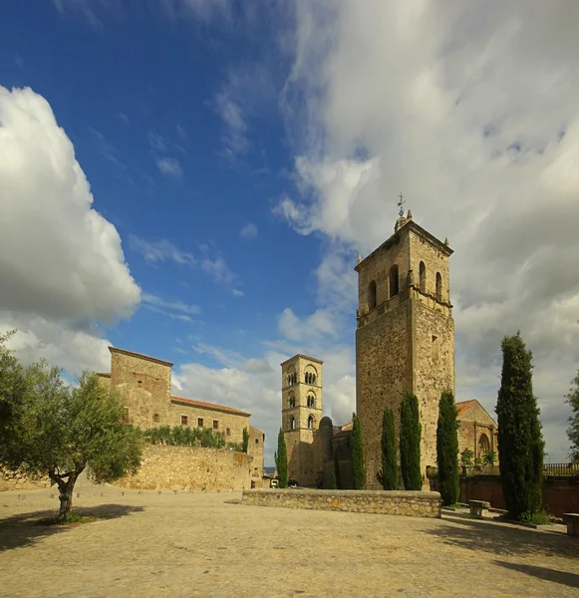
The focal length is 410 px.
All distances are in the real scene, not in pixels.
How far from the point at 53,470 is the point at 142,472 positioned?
663 inches

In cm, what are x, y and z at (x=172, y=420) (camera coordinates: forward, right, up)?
(4194, -1179, -1224)

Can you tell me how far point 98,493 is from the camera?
23703 mm

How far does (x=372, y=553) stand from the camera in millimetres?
8891

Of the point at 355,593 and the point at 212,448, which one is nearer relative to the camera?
the point at 355,593

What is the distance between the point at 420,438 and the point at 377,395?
5513 mm

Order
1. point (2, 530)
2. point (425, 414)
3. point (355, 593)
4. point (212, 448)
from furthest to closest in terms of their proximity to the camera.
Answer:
point (212, 448) > point (425, 414) > point (2, 530) > point (355, 593)

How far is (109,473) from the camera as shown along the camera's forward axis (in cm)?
1477

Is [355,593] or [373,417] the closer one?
[355,593]

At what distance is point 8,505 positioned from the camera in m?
17.6

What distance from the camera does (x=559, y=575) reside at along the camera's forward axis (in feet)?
24.8

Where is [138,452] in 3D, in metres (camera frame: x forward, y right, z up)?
(15.63, -5.71, -5.80)

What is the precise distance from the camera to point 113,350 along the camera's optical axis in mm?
37844

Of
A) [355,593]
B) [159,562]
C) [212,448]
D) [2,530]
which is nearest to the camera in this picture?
[355,593]

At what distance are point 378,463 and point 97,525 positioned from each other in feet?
62.2

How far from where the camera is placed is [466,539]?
35.6ft

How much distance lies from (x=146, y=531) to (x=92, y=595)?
6.17 m

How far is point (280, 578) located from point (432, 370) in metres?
22.2

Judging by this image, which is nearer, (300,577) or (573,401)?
(300,577)

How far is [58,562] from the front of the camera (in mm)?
8422

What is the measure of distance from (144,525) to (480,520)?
12.0 m

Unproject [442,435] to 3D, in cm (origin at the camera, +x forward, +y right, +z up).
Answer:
(2105, 779, -690)

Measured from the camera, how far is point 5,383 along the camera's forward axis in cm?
943
